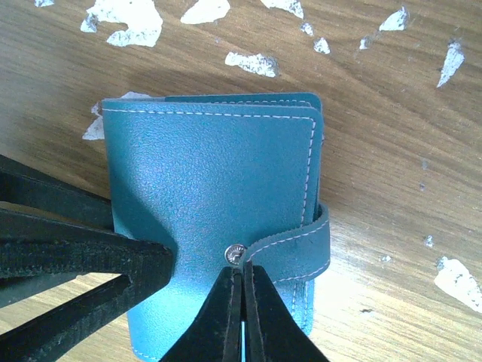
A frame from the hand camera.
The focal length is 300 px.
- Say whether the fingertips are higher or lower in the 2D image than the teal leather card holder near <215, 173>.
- Lower.
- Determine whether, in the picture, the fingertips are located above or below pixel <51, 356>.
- Above.
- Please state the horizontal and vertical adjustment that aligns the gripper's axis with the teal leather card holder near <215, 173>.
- 0.4 inches left, then 1.2 inches up.
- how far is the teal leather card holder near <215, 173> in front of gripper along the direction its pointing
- About 0.7 inches.
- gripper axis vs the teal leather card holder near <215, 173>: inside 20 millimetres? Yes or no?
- No.
